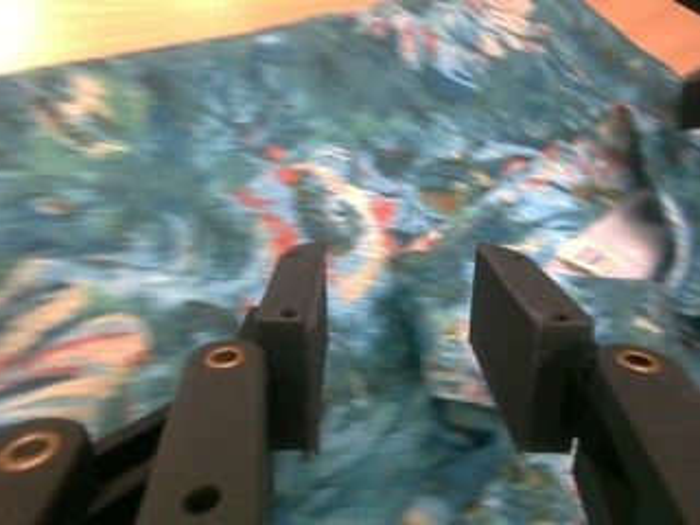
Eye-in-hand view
Query: Please give distance of the cloth at [224, 219] from the spot at [313, 307]. Round it.
Result: ~8 centimeters
Query: Please give distance of the spot at [138, 375] from the spot at [71, 327]. Round it.
Result: ~2 centimeters
Query: Please give distance of the spot at [138, 423] from the spot at [318, 386]. Round it.
Result: ~3 centimeters
Query: Please give distance of the spot at [565, 477] from the spot at [593, 132]. Round it.
Result: ~16 centimeters
Query: Please tell me the depth of the cloth at [224, 219] as seen from the camera. Round it.
Result: ~16 centimeters
Query: Between the spot at [593, 132] and the spot at [138, 423], what's closest to the camera?
Result: the spot at [138, 423]
